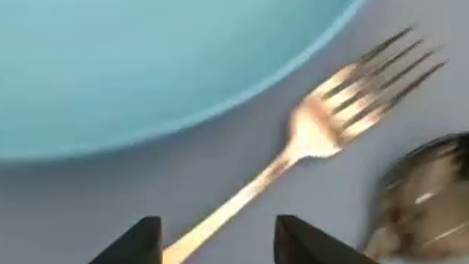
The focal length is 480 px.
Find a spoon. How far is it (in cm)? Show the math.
Location: (450, 189)
Opposite edges: (449, 135), (449, 260)
Size in pixels = 260 - 135 = 125 px
True size ≈ 4.2 cm
Distance = focal length · true size / size in pixels = 480 · 4.2 / 125 = 16.1 cm
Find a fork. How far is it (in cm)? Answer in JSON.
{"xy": [333, 125], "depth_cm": 15.9}
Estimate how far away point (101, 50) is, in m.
0.15
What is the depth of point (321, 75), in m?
0.16
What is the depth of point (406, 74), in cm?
16.8
